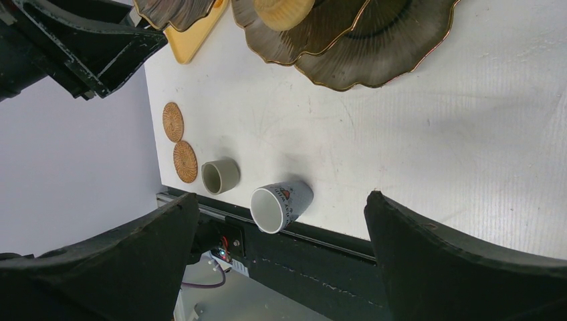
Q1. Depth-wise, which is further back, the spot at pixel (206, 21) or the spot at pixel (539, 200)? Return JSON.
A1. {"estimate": "spot at pixel (206, 21)"}

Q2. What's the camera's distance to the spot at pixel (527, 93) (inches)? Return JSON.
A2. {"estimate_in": 10.7}

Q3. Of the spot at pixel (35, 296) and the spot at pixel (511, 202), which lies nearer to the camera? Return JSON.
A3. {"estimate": "spot at pixel (35, 296)"}

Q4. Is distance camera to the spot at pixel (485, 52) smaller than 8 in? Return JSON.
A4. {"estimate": false}

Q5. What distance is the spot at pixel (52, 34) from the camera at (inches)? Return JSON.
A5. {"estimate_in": 8.4}

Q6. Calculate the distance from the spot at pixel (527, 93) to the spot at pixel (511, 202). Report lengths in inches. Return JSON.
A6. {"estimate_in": 4.3}

